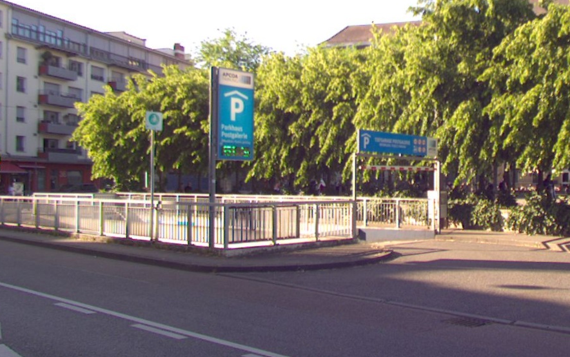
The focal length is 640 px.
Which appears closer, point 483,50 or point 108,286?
point 108,286

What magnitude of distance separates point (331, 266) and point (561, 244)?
626 centimetres

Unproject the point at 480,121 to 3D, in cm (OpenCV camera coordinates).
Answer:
(581, -164, 1845)

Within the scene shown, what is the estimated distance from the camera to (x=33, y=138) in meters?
67.9

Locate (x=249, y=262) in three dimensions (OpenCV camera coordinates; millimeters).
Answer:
(-635, 1583, 12717)

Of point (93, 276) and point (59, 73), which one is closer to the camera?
point (93, 276)

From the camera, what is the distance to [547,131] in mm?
16208

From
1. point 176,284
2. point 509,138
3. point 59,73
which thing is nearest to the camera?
point 176,284

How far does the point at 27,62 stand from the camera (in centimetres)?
6727

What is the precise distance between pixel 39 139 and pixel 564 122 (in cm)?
6132

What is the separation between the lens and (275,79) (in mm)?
29640

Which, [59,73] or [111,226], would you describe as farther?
[59,73]

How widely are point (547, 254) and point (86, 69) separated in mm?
67999

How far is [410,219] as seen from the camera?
2332 centimetres

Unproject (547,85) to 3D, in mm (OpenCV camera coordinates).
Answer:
(6948, -2383, 16205)

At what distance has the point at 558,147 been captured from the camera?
1549 centimetres

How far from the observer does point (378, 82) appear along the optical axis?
76.3 feet

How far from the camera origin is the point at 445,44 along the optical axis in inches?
786

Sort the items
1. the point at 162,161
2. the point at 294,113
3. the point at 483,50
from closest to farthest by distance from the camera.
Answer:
the point at 483,50, the point at 294,113, the point at 162,161

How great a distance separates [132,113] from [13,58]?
115ft

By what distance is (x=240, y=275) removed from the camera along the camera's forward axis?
11.9 m

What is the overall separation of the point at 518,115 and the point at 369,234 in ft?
21.6

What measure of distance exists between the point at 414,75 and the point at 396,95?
210 cm
